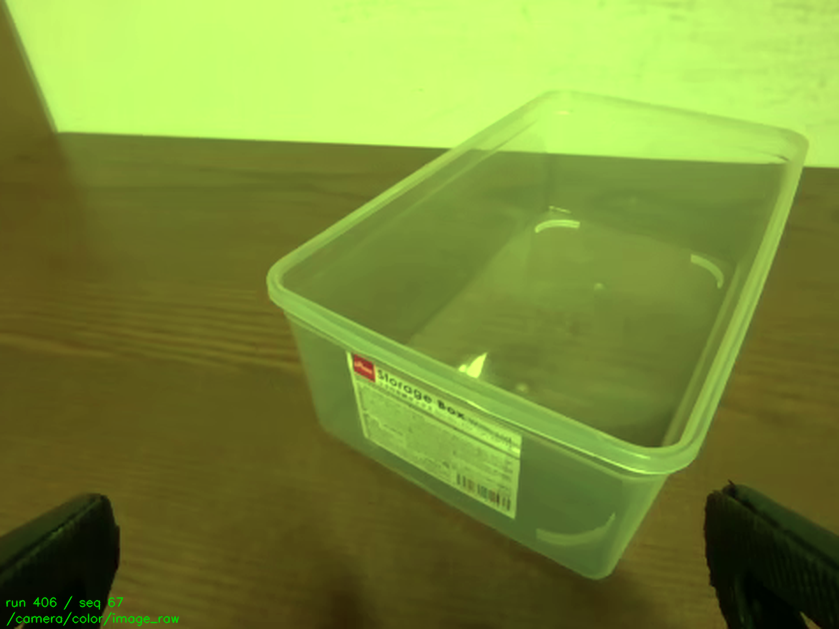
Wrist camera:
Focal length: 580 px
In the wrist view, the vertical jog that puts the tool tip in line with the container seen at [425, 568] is 5.4 inches down.
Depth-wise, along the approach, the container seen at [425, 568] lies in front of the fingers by 4.1 inches.
